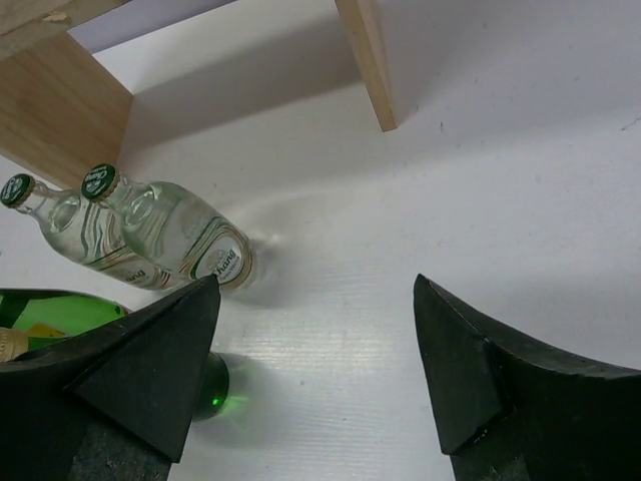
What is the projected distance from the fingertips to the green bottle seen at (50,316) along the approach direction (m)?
0.063 metres
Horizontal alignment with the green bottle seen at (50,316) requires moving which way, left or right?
left
